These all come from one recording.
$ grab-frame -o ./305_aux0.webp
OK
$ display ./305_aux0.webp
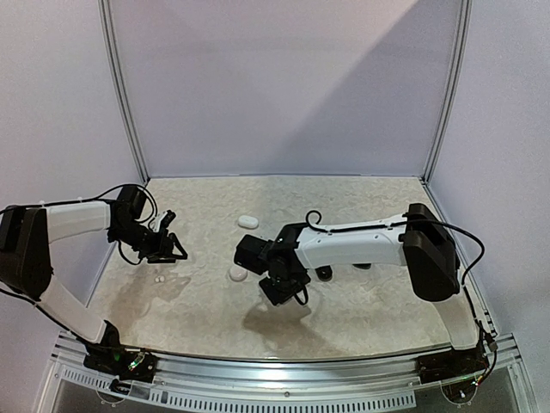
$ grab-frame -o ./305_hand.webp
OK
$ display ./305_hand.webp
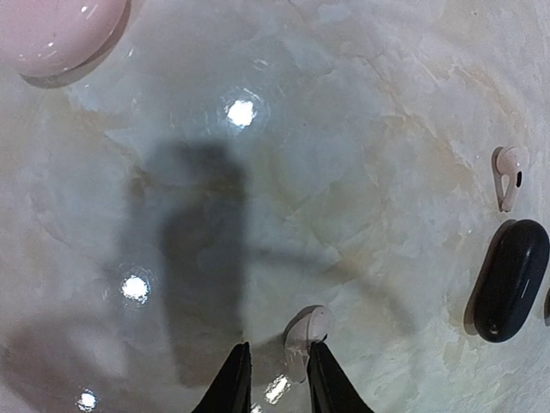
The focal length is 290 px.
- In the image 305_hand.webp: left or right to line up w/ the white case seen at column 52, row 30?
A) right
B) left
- B)
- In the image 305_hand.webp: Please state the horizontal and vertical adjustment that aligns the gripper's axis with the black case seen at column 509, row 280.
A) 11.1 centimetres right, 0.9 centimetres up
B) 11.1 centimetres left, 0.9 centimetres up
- A)
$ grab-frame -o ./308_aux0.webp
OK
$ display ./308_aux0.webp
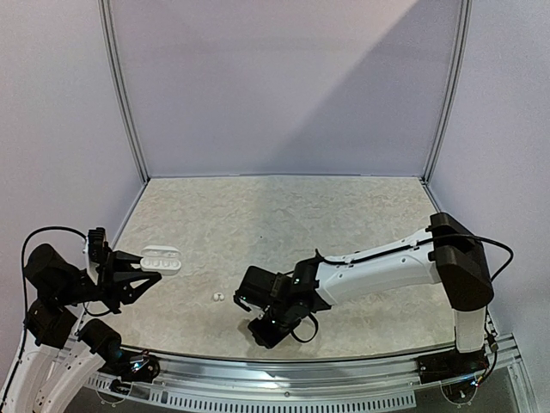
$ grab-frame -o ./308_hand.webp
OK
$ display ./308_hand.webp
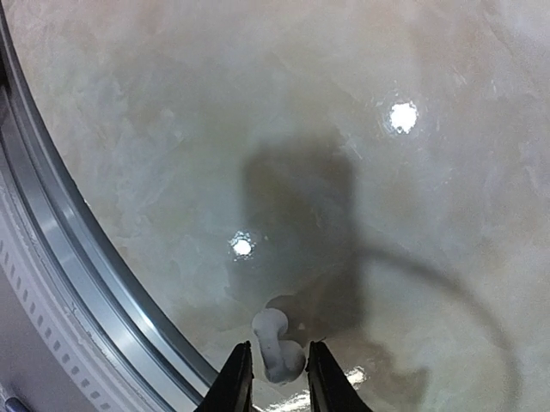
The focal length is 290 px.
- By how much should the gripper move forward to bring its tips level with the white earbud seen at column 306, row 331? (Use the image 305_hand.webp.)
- 1.1 centimetres
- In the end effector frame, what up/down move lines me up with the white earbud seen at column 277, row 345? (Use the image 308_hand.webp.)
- 0.1 centimetres up
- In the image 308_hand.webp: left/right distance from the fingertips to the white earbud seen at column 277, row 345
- 0.1 centimetres left
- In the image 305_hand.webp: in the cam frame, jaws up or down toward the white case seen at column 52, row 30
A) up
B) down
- A)
